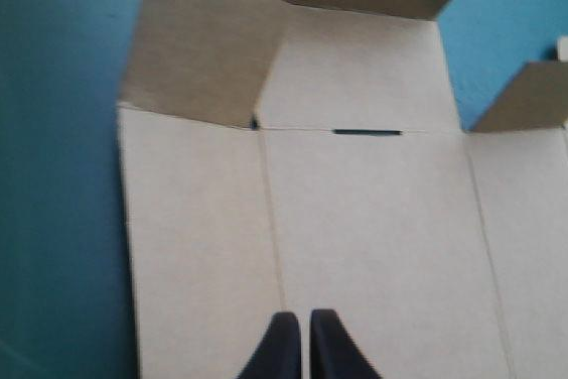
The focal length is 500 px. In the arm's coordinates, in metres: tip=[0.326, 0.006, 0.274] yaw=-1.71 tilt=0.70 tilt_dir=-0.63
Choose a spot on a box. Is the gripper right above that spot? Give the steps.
Box: pixel (385, 252)
Spot straight below the gripper: (180, 345)
Gap right in the image ≈ 0.150 m
Gap up in the image ≈ 0.063 m
Image right, in the arm's axes = (cos(yaw), sin(yaw)) = (cos(-1.71), sin(-1.71)) = (-0.139, -0.990)
Image up, in the arm's axes = (-sin(yaw), cos(yaw)) = (0.990, -0.139)
Move = gap right * image right + gap up * image up = 0.150 * (-0.139, -0.990) + 0.063 * (0.990, -0.139) = (0.042, -0.157) m
Goal = tip + move = (0.326, 0.006) + (0.042, -0.157) = (0.368, -0.151) m
Length of the move = sqrt(0.042^2 + (-0.157)^2) = 0.163 m
Lined up (within 0.02 m)? 0.163 >= 0.02, so no
